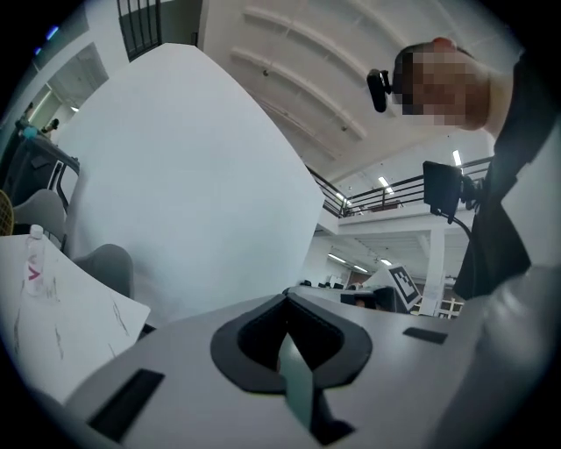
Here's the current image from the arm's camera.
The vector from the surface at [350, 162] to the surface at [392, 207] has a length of eight feet.
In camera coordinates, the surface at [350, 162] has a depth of thirteen feet.
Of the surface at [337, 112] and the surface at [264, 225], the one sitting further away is the surface at [337, 112].
